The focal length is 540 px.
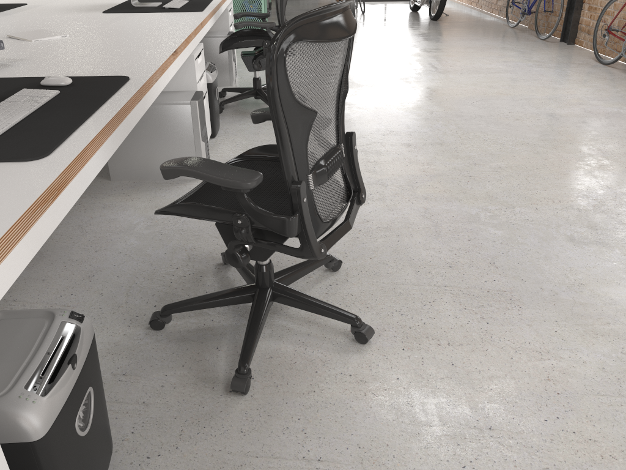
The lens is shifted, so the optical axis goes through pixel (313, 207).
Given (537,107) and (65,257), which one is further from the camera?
(537,107)

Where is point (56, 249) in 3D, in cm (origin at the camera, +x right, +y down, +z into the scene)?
(-114, 19, 241)

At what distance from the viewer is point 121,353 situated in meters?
1.80

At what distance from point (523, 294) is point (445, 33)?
622 centimetres

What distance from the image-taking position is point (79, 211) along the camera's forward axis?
2.74 metres

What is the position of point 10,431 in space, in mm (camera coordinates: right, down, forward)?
(-565, 417, 1011)

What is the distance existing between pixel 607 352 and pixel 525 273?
1.59ft

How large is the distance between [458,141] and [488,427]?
2418 mm

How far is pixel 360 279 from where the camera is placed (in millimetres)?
2181

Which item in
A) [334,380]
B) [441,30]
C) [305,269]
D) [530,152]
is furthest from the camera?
[441,30]

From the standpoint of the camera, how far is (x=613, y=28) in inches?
217

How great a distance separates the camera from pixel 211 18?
3.76 meters

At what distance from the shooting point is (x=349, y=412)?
158 cm

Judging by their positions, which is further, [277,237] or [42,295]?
[42,295]

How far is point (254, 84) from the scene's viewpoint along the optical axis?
172 inches

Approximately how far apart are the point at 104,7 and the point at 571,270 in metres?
3.64

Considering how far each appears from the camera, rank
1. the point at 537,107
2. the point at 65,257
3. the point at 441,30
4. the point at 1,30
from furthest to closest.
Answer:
the point at 441,30
the point at 537,107
the point at 1,30
the point at 65,257

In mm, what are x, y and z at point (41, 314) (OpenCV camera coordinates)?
(-631, 248, 1258)

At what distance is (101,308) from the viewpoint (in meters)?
2.02

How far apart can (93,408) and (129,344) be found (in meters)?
0.59

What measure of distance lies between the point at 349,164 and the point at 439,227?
2.98ft

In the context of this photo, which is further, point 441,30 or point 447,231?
point 441,30

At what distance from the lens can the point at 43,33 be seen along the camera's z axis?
9.37 ft
